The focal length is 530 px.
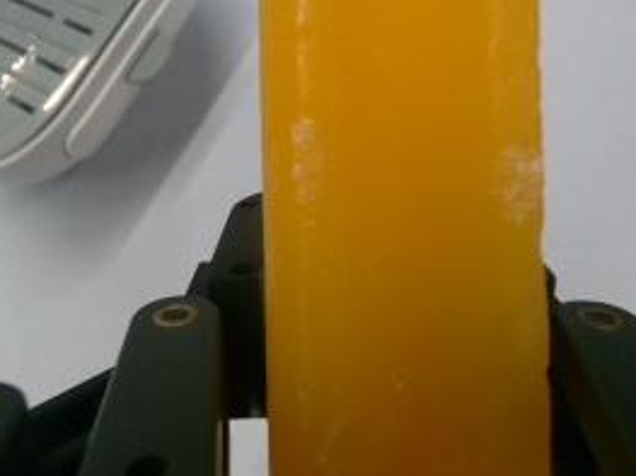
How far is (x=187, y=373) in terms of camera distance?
0.066m

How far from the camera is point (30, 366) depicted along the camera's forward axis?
0.202 metres

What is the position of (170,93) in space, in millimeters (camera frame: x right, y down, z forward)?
(-61, -60, 220)

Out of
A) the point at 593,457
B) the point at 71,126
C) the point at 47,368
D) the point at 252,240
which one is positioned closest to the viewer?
the point at 593,457

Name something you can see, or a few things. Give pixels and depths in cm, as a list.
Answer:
- bar [402,250]: 6.9 cm
- soap dish [6,61]: 18.6 cm

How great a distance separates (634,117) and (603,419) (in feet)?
0.650

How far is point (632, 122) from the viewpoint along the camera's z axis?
0.216 metres

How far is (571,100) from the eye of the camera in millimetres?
217

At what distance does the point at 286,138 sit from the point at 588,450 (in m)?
0.057

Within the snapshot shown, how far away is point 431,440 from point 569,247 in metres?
0.165

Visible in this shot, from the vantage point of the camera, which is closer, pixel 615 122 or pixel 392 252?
pixel 392 252

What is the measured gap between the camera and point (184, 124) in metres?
0.218

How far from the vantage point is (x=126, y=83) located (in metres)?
0.173

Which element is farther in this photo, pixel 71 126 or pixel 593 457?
pixel 71 126

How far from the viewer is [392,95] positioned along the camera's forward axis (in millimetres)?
69

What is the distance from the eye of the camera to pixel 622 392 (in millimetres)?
62

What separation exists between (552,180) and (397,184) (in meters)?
0.167

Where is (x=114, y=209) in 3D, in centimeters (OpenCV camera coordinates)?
(-8.2, -1.2, 21.3)
